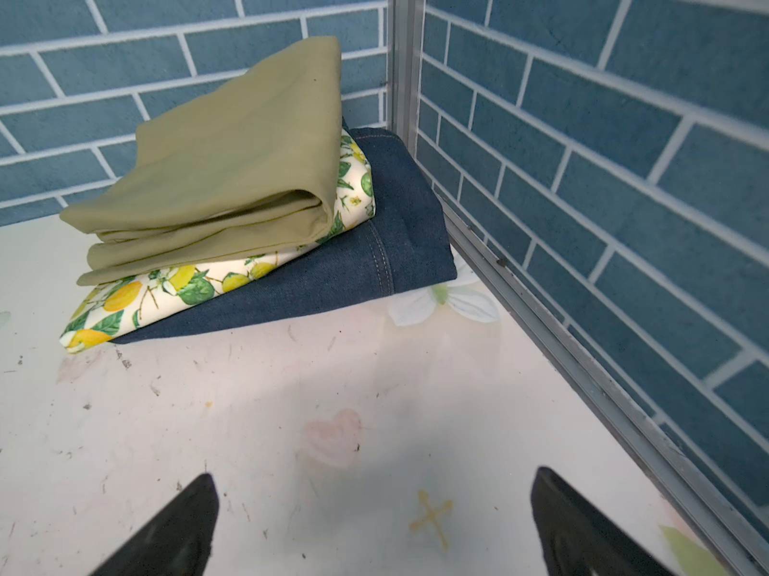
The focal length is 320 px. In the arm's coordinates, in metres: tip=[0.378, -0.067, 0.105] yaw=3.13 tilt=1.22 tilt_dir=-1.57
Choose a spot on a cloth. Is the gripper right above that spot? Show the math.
Cloth: at (225, 193)
Going straight down, the gripper lands at: (374, 543)
Gap right in the image ~ -0.086 m
Gap up in the image ~ 0.144 m
Image right, in the arm's axes = (cos(yaw), sin(yaw)) = (cos(3.13), sin(3.13)) = (-1.000, 0.012)
Image up, in the arm's axes = (-sin(yaw), cos(yaw)) = (-0.012, -1.000)
Move = gap right * image right + gap up * image up = -0.086 * (-1.000, 0.012) + 0.144 * (-0.012, -1.000) = (0.084, -0.145) m
Target = tip + move = (0.378, -0.067) + (0.084, -0.145) = (0.462, -0.212) m
Length of the move = sqrt(0.084**2 + (-0.145)**2) = 0.168 m
Lined up (within 0.02 m)? 0.168 >= 0.02, so no
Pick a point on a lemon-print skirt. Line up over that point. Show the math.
Lemon-print skirt: at (135, 301)
Going straight down, the gripper lands at: (374, 543)
Gap right in the image ~ -0.147 m
Gap up in the image ~ 0.107 m
Image right, in the arm's axes = (cos(yaw), sin(yaw)) = (cos(3.13), sin(3.13)) = (-1.000, 0.012)
Image up, in the arm's axes = (-sin(yaw), cos(yaw)) = (-0.012, -1.000)
Move = gap right * image right + gap up * image up = -0.147 * (-1.000, 0.012) + 0.107 * (-0.012, -1.000) = (0.146, -0.109) m
Target = tip + move = (0.378, -0.067) + (0.146, -0.109) = (0.524, -0.176) m
Length of the move = sqrt(0.146**2 + (-0.109)**2) = 0.182 m
Lined up to begin with (within 0.02 m)? 0.182 >= 0.02, so no
